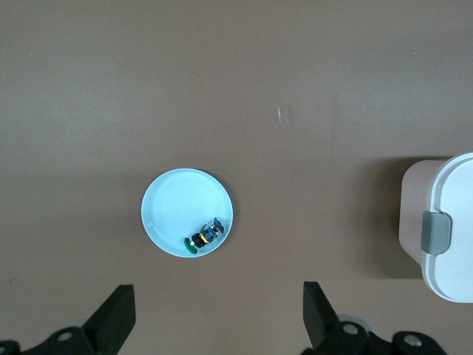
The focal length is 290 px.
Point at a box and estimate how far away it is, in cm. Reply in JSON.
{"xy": [447, 228], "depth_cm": 42.1}
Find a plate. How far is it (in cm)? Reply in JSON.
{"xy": [177, 207], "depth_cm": 58.8}
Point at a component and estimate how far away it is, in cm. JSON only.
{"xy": [205, 238], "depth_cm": 55.9}
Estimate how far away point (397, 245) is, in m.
0.586
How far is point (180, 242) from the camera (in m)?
0.596
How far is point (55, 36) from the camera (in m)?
0.546
